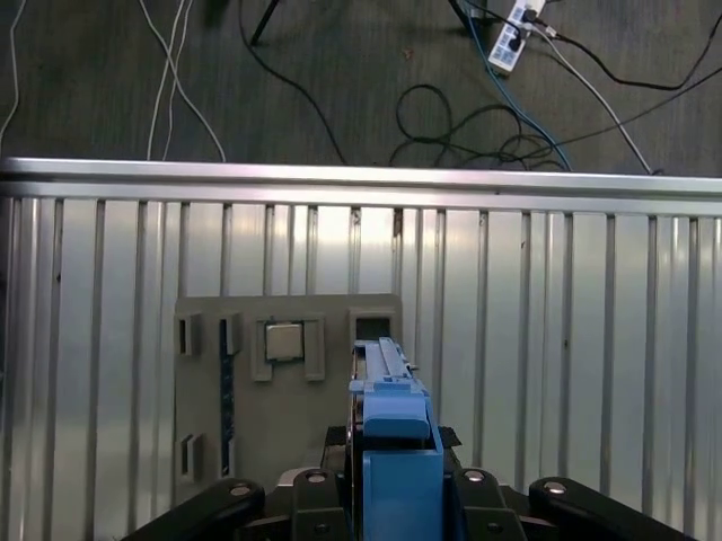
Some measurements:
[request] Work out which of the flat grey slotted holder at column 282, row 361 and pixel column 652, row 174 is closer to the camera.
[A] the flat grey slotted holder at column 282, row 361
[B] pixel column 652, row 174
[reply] A
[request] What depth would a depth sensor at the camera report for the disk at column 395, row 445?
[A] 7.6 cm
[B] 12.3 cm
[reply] B
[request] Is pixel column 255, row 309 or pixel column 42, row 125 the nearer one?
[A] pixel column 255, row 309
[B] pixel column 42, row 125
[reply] A
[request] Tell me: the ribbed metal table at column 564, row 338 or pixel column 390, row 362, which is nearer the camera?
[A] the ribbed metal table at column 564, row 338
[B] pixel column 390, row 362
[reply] B
